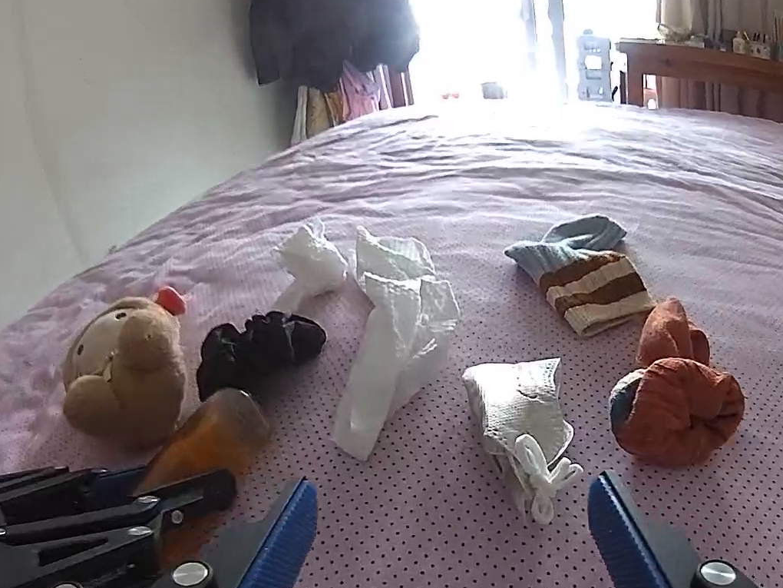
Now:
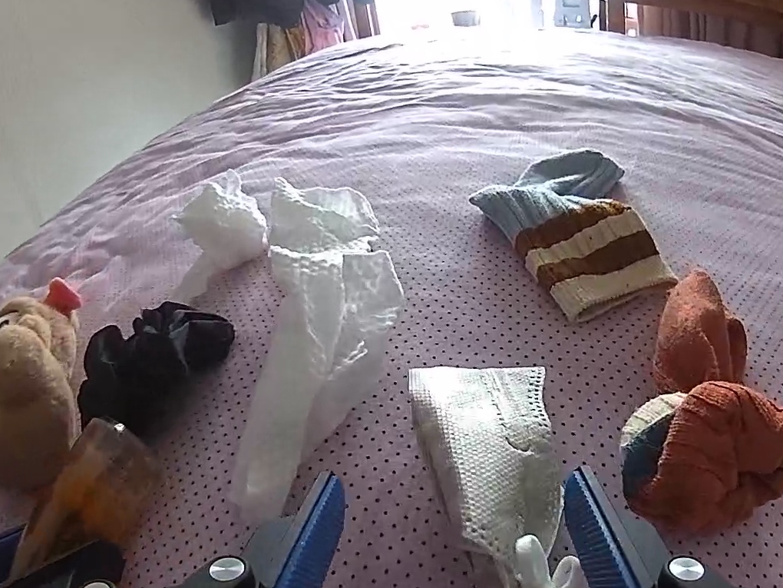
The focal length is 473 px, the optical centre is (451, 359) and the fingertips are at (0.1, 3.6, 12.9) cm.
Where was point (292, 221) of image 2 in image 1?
[373, 259]
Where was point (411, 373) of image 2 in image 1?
[464, 368]
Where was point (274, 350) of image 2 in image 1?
[366, 343]
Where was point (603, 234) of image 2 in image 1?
[604, 275]
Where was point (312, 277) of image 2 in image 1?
[396, 295]
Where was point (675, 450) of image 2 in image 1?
[642, 395]
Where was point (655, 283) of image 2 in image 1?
[642, 310]
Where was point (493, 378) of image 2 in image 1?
[522, 368]
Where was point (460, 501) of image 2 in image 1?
[496, 437]
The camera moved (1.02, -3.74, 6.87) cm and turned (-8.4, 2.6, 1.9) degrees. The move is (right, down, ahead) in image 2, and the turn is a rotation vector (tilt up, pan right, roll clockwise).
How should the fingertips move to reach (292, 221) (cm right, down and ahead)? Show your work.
Same point in image 1: (373, 259)
Lens distortion: too large to triangulate
Depth by eye: about 20.8 cm
Right of the camera: about -7.5 cm
Down from the camera: about -6.5 cm
Offset = (right, down, depth) - fingertips = (-7.5, -6.5, 20.8) - (0.1, 3.6, 12.9) = (-7.6, -10.1, 7.9) cm
Between the fingers? no
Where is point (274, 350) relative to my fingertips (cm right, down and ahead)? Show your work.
Same point in image 1: (366, 343)
Lens distortion: small
With the camera's turn undone = (366, 343) rotated by (8.4, -2.6, -1.9) degrees = (340, 276)
Shift in y = 276 - 350 = -74 px
Pixels from centre = 276 - 359 = -83 px
Depth = (focal length * move down - pixels from centre * move ahead) / shift = (473 * (-3.74) - (-83) * 6.87) / (-74) = (-1769.02 - (-570.21)) / (-74) = -1198.81 / (-74) = 16.2 cm
Right of the camera: about -6.4 cm
Down from the camera: about -0.3 cm
Offset = (right, down, depth) - fingertips = (-6.4, -0.3, 16.2) - (0.1, 3.6, 12.9) = (-6.5, -3.9, 3.3) cm
Between the fingers? no
